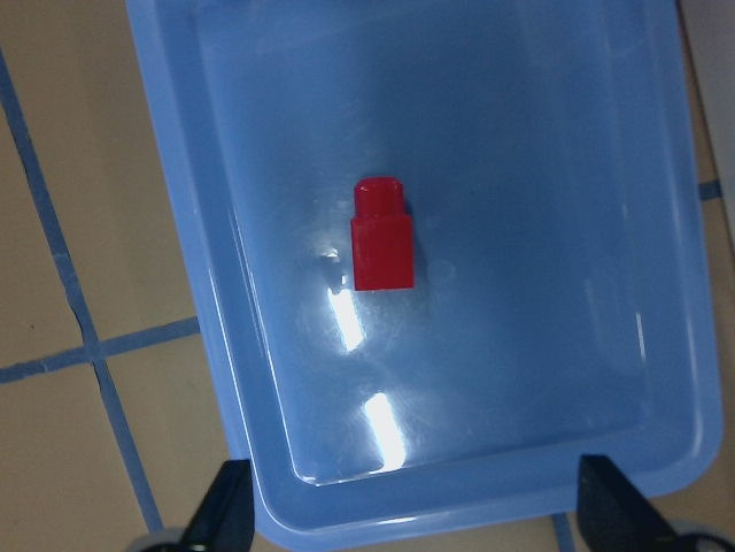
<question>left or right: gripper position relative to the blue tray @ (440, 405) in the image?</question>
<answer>Left</answer>
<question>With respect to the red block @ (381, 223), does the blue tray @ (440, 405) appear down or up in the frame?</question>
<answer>Down</answer>
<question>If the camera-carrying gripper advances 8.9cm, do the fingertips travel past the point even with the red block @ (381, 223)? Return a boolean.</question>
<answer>False</answer>
